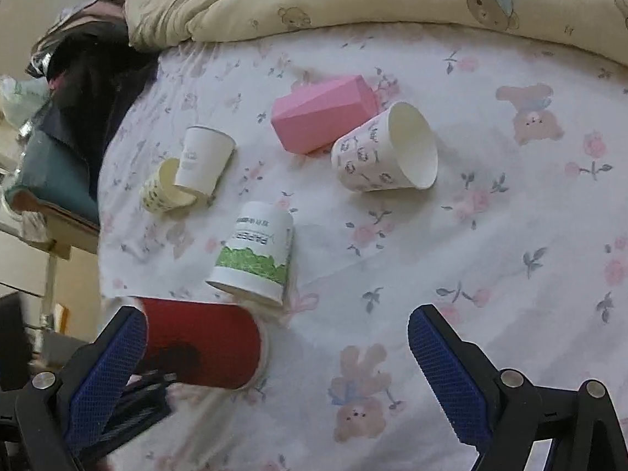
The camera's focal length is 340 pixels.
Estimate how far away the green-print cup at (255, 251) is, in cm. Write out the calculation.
Real size ≈ 5.7 cm
Edges: (228, 240), (288, 264)
Size in pixels = √((288 − 228)² + (264 − 240)²) = 65 px
Distance from the camera = focal length × real size ÷ size in pixels = 340 × 5.7 ÷ 65 = 29.8 cm
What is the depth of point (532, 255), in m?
0.182
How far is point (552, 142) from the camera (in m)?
0.190
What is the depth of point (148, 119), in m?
0.678
